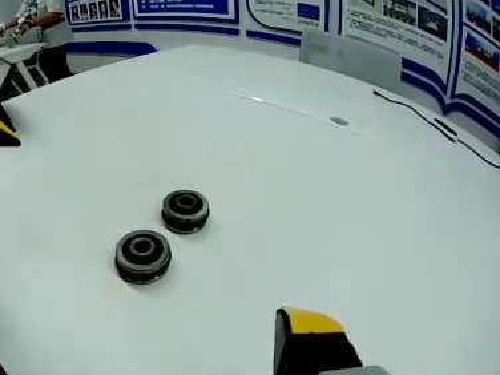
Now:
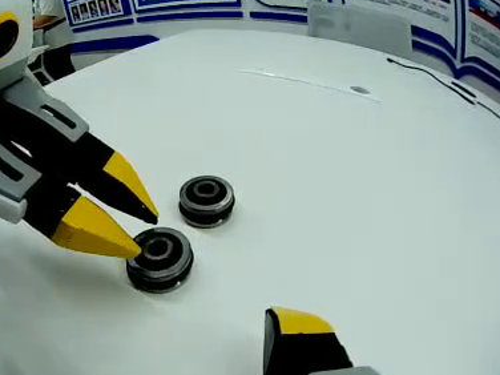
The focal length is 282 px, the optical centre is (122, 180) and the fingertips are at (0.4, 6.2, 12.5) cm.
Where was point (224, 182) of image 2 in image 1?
[201, 197]
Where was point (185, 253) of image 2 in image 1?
[165, 252]
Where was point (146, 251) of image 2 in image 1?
[132, 248]
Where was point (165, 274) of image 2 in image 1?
[146, 268]
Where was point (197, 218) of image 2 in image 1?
[176, 225]
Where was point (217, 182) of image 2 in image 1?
[195, 196]
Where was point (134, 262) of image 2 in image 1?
[121, 256]
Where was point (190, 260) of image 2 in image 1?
[168, 259]
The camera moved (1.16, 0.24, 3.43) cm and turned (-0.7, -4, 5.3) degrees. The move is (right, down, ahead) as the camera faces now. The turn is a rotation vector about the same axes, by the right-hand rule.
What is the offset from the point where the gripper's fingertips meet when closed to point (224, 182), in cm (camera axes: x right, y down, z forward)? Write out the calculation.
Match in image 1: (201, 197)
Lens distortion: small
Corrected for the turn = (201, 197) rotated by (0.7, 4, -5.3) degrees = (224, 185)
Disparity in y = 185 - 182 = 3 px, too small to triangulate
Depth ≈ 21.2 cm
Right of the camera ≈ 8.0 cm
Down from the camera ≈ 0.2 cm
Offset = (right, down, depth) - fingertips = (8.0, 0.2, 21.2) - (0.4, 6.2, 12.5) = (7.6, -6.0, 8.7) cm
Between the fingers? no
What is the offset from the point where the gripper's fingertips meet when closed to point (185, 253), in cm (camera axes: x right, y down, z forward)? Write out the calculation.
Match in image 1: (165, 252)
Lens distortion: small
Corrected for the turn = (165, 252) rotated by (0.7, 4, -5.3) degrees = (192, 244)
Disparity in y = 244 - 253 = -9 px, too small to triangulate
Depth ≈ 16.7 cm
Right of the camera ≈ 3.9 cm
Down from the camera ≈ 4.5 cm
Offset = (right, down, depth) - fingertips = (3.9, 4.5, 16.7) - (0.4, 6.2, 12.5) = (3.5, -1.7, 4.2) cm
Between the fingers? no
